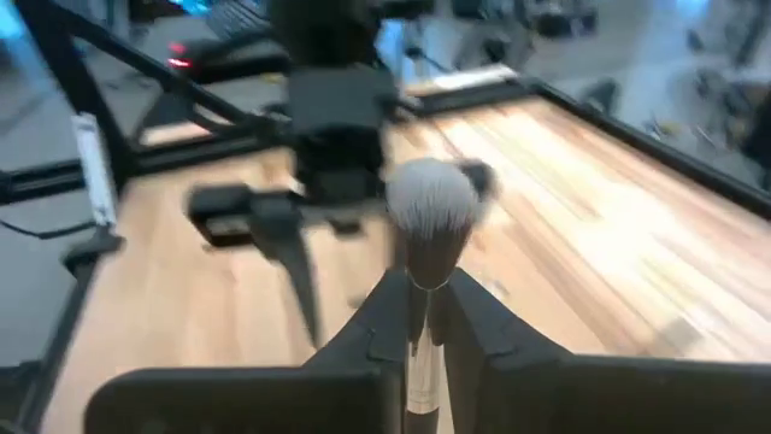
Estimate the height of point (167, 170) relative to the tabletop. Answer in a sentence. Its height is 0.0cm.
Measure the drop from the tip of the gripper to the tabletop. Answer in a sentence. I'd estimate 21.3cm.
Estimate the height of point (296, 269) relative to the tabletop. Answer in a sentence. It's 14.4cm up.
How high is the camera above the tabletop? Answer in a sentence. It's 29.6cm up.
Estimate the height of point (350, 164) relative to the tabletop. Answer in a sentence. It's 17.7cm up.
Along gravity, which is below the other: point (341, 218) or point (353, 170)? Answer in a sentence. It's point (341, 218).
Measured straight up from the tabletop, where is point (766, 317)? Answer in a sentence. It's 0.0cm up.
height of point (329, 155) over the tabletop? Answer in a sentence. It's 18.6cm up.
